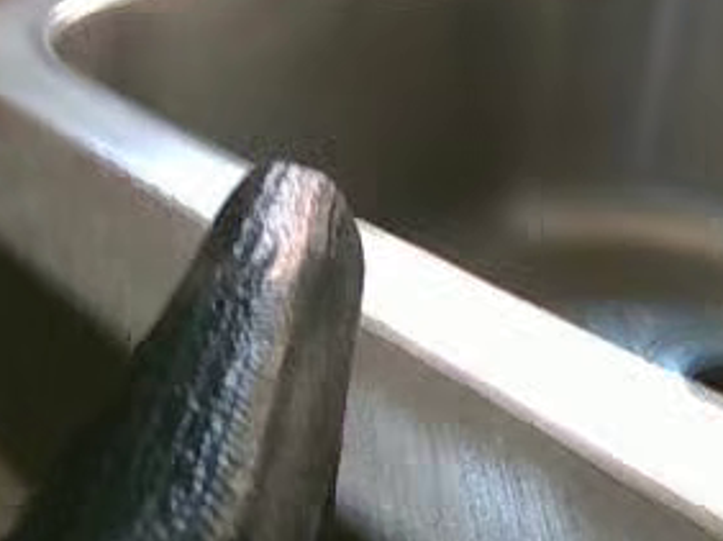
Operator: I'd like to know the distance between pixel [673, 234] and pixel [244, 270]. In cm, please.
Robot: 58.7 cm
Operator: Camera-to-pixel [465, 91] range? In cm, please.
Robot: 58.6 cm
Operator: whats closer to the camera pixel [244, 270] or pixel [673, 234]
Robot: pixel [244, 270]
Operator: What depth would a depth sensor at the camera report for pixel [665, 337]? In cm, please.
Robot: 56.5 cm
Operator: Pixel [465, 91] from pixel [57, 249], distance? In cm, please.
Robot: 39.3 cm
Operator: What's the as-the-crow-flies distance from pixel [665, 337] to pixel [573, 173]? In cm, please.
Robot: 12.7 cm
